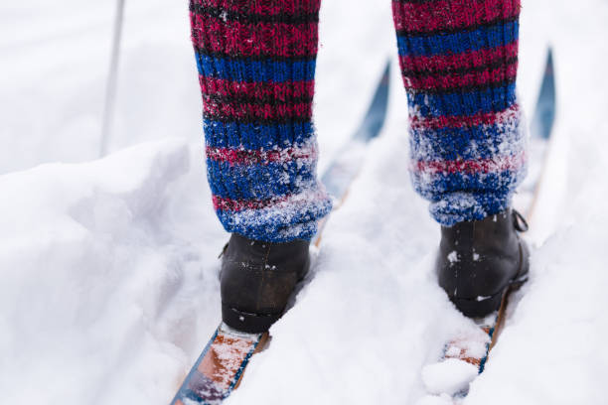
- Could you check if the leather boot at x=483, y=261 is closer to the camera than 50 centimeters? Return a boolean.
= false
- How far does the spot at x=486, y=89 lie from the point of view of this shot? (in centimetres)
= 75.4
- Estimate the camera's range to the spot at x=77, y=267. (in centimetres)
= 74.9
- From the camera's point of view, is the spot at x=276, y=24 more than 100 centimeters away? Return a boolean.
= false
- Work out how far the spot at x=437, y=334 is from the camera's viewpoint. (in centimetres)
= 80.6
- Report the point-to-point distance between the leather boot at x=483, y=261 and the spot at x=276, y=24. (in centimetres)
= 32.0
